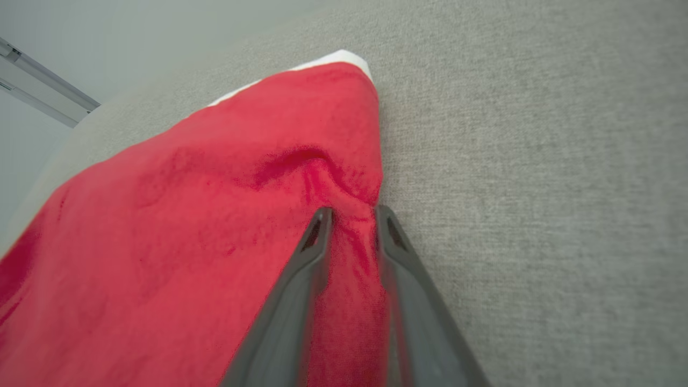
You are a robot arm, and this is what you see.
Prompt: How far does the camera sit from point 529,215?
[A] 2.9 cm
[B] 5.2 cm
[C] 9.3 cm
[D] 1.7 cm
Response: C

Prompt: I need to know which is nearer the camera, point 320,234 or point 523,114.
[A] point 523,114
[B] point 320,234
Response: B

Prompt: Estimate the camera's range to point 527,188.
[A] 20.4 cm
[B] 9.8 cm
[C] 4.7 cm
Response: B

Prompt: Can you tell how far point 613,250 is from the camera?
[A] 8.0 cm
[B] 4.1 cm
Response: A

